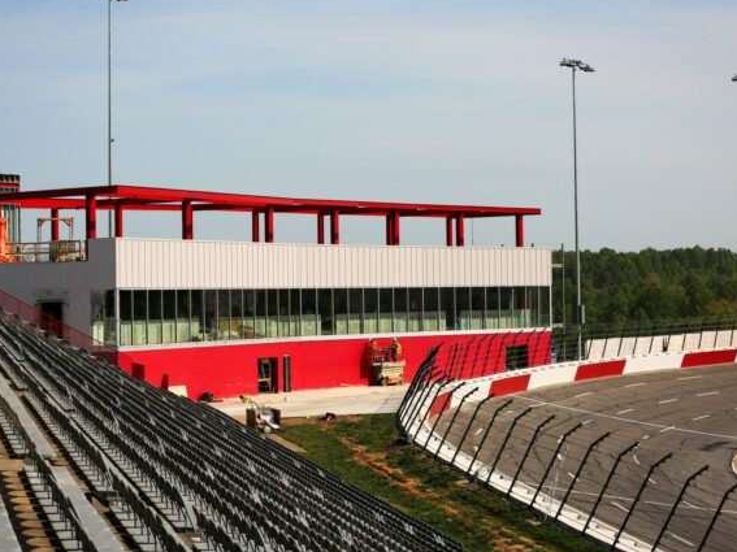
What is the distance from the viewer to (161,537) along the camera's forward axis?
41.7ft

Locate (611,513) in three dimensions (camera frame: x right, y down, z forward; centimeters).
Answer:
(549, 537, 2712)

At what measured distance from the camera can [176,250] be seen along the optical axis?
45.0 meters

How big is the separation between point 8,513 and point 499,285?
45074 mm

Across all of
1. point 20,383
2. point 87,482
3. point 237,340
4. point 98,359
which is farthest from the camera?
point 237,340

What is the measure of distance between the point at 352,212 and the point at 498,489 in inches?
1131

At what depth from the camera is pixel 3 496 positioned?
14.7 metres

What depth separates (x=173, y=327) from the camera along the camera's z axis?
147 ft

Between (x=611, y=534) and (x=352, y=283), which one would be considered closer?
(x=611, y=534)

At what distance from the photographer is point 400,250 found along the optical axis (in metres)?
53.8

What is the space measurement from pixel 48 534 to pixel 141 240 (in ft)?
102

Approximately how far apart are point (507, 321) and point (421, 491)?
2804 centimetres

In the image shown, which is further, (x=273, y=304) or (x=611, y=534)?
(x=273, y=304)

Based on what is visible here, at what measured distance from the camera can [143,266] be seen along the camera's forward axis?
4387cm

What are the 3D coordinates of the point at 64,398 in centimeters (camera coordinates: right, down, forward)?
(-604, 243, 2378)

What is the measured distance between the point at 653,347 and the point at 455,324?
10.7 m

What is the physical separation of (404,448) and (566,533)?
1013cm

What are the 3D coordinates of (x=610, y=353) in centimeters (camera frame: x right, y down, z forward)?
(1159, 374, 5749)

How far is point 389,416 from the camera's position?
41409 millimetres

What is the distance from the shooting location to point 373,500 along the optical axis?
2523cm

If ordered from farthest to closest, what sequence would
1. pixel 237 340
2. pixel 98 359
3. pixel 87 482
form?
pixel 237 340 → pixel 98 359 → pixel 87 482

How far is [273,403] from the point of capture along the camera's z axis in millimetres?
45325

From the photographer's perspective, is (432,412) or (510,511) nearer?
(510,511)
